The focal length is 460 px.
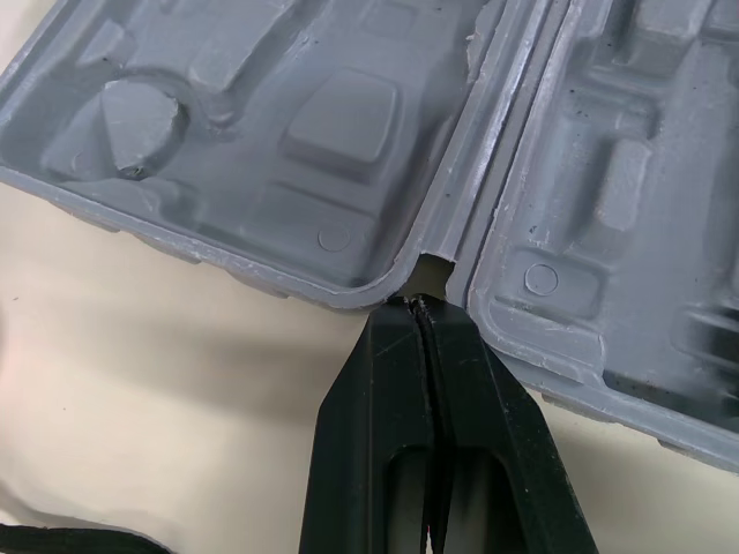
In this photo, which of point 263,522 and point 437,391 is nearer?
point 437,391

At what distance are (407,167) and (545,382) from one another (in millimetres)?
60

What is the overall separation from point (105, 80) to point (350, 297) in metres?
0.099

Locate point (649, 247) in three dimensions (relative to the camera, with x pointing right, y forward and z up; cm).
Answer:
(6.5, 10.6, 0.6)

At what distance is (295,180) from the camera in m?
0.117

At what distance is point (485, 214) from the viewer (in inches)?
3.81

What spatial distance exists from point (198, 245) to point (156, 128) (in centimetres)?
4.2

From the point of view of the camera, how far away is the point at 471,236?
95mm

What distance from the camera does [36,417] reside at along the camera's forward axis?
10.9 cm

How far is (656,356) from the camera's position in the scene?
0.326 feet

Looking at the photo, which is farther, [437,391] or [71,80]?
[71,80]

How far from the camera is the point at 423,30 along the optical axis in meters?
0.128

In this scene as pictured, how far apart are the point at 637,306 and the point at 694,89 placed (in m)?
0.064

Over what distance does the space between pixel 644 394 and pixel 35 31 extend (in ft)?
0.564

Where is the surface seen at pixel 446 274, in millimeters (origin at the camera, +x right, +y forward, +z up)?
(16, 99, 0)

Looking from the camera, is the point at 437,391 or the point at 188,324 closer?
the point at 437,391

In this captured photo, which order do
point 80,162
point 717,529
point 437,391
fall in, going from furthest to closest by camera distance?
point 80,162
point 717,529
point 437,391

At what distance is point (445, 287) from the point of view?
9.5 cm

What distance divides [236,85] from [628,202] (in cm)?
10.3

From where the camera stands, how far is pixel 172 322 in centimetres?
11.4

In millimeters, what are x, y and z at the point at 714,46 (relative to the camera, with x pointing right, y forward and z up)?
(94, 125, 63)

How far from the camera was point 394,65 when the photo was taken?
125 millimetres

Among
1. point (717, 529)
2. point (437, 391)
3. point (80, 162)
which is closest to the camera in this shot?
point (437, 391)
